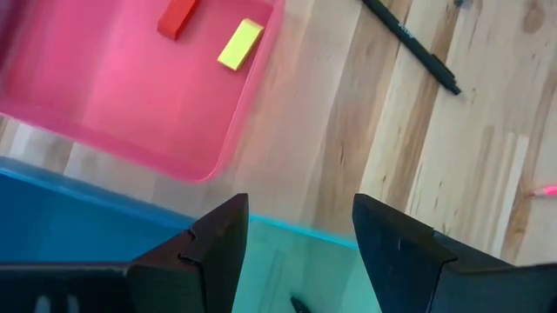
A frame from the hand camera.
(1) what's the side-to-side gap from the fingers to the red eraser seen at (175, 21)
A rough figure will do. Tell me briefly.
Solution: I'd say 11 centimetres left.
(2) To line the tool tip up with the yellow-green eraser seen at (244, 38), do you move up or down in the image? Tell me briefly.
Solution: It has to go up to point at the yellow-green eraser seen at (244, 38).
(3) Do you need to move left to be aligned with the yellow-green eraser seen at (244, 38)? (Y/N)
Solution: Y
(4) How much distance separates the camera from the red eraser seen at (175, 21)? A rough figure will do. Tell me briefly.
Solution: About 26 centimetres.
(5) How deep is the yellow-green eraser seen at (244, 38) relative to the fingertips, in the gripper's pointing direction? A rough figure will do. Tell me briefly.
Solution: 18 centimetres from the fingertips.
